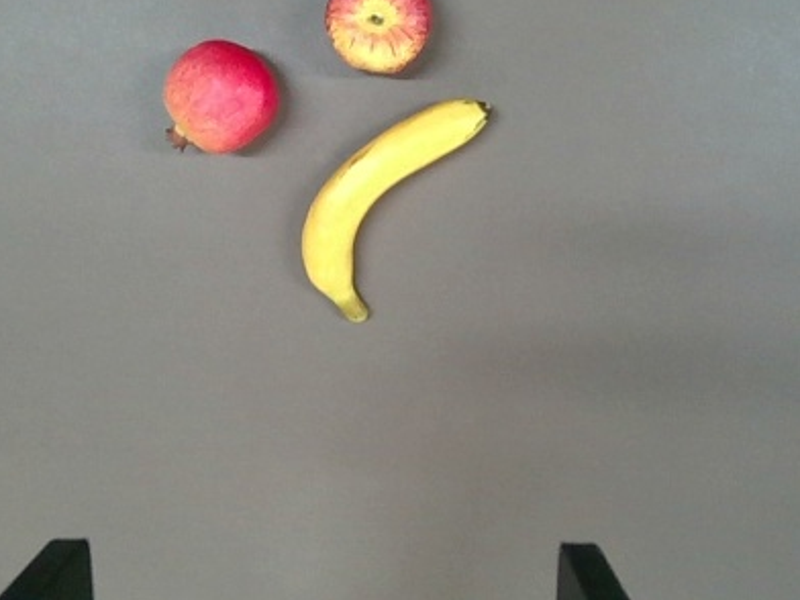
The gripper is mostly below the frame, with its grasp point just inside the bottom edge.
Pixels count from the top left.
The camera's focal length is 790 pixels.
end effector lateral offset to the banana (cm)	right by 6
the apple at pixel column 378, row 5 position wrt fingertips (cm)	right by 1, up by 22, forward by 38
required vertical fingertip shift to the banana, wrist frame (cm)	up by 14
the banana approach depth from the fingertips (cm)	42
